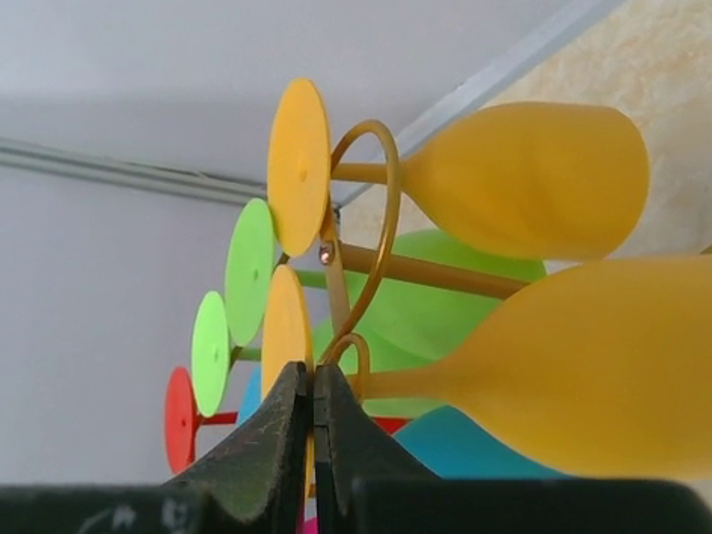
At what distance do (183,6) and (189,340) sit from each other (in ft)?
1.615

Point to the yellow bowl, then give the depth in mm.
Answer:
(632,368), 172 mm

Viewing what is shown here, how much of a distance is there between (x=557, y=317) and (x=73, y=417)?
79.0 cm

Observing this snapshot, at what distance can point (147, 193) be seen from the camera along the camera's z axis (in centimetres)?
93.3

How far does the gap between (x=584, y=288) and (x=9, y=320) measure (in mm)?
821

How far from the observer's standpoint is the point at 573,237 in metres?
0.284

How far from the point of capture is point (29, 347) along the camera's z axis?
0.796 meters

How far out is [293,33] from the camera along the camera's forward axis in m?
0.646

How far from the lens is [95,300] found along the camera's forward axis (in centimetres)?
85.5

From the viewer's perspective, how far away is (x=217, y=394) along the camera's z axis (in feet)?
1.093

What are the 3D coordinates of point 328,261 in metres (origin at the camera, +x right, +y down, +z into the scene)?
(-0.011, -0.002, 0.226)

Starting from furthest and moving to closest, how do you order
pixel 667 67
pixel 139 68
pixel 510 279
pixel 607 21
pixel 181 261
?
pixel 181 261, pixel 139 68, pixel 607 21, pixel 667 67, pixel 510 279

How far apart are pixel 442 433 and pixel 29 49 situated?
0.648 meters

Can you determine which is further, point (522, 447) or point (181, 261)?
point (181, 261)

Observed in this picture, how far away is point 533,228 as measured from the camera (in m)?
0.278

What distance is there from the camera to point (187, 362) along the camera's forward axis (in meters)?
0.910

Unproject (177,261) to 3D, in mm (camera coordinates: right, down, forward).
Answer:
(-284, -8, 929)

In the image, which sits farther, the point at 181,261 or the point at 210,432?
the point at 181,261
